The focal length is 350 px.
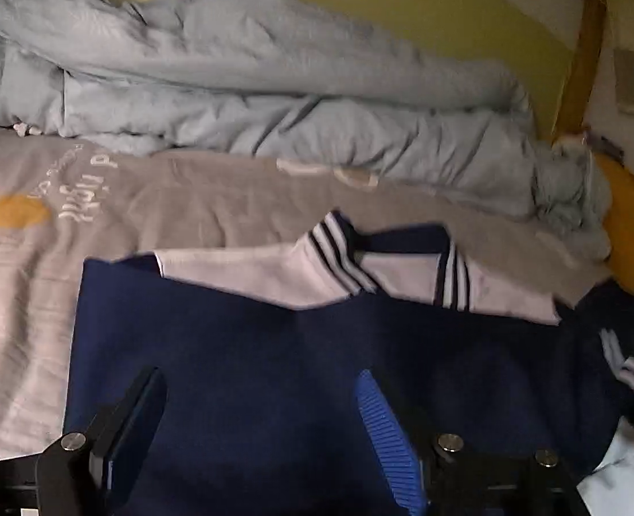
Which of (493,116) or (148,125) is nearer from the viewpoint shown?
(148,125)

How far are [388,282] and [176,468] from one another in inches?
9.65

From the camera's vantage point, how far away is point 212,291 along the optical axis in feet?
0.774

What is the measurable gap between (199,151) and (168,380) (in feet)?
1.182

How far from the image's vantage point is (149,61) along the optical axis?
1.235ft

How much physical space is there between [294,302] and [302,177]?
0.249m

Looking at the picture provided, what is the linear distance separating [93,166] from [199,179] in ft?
0.448

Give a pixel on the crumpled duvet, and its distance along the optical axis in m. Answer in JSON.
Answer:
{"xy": [234, 82], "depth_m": 0.429}

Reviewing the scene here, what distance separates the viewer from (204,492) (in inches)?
5.02

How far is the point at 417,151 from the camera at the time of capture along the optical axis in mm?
524

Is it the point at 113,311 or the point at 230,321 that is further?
the point at 230,321

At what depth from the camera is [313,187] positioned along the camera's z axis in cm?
45.8

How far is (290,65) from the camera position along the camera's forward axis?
0.436 m

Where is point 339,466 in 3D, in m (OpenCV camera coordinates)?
(0.015, 0.107, 0.160)

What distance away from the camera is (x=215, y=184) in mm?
405

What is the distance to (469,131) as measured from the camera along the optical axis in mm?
572

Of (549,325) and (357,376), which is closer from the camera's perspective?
(357,376)

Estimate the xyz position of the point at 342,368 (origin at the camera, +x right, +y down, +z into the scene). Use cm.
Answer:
(1.7, 6.8, 21.2)
